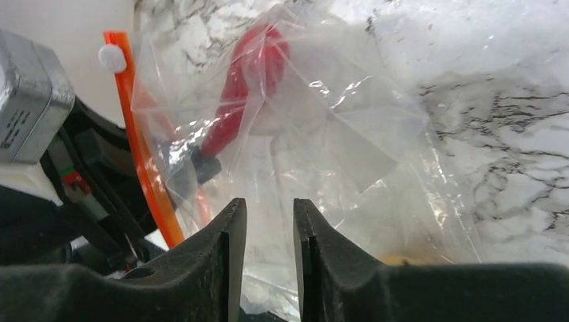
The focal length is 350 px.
### Report the depth value at the surface at column 385, row 124. I need it in centimeters.
20.6 centimetres.

### Between the surface at column 341, row 73 and the surface at column 9, row 9, which is further from where the shot was taken?
The surface at column 9, row 9.

### what is distance between the surface at column 9, row 9 and the surface at column 110, row 115
I need it in centimeters.
14.1 centimetres.

### Which would the camera see as farther away: the surface at column 110, row 115 or the surface at column 434, row 89?
The surface at column 110, row 115.

### Let me know the depth of the surface at column 153, row 199. I need it in centimeters.
22.1 centimetres.

### If you stretched a string from the surface at column 385, row 124 straight to the surface at column 434, row 89, how long would it be (centimeters)?
3.6 centimetres.

### Find the depth of the surface at column 310, row 74. I need it in centimeters.
22.7 centimetres.

